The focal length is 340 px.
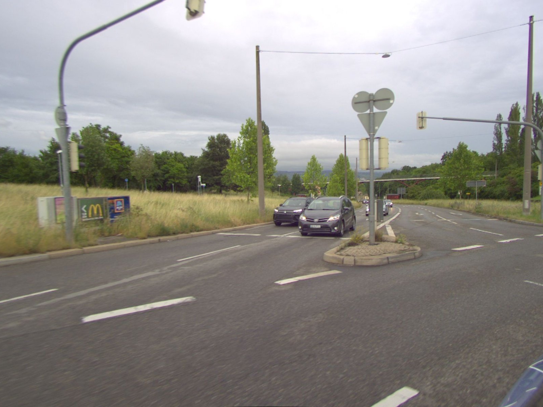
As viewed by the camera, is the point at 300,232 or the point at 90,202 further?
the point at 300,232

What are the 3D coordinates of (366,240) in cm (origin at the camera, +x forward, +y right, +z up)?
(1028, 288, -107)

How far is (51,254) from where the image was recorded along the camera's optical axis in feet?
29.1

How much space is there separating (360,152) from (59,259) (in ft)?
27.9

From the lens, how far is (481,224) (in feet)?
56.6

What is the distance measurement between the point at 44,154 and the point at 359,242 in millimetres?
61067

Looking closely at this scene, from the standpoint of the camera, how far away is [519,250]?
9.31 metres

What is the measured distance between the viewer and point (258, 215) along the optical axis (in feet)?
69.0

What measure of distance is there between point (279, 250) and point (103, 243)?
18.1 ft

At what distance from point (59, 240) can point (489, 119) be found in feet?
68.7

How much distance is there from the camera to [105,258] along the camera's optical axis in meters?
8.53

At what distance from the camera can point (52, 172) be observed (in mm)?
55843

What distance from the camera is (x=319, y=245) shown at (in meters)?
10.6

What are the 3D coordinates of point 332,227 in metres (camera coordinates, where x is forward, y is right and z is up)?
(13.12, 2.38, -0.88)

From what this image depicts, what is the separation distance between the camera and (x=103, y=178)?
215 ft

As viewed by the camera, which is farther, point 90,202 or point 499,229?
point 499,229

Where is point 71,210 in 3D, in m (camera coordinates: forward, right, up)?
(10.19, -6.07, -0.21)

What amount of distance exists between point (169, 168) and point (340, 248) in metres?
73.7

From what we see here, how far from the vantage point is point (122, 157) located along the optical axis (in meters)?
58.9

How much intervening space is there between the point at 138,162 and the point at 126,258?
37.8m

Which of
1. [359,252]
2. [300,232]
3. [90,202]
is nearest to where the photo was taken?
[359,252]

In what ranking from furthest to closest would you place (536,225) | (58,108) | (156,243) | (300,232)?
(536,225) > (300,232) > (156,243) > (58,108)

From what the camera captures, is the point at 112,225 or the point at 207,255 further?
the point at 112,225
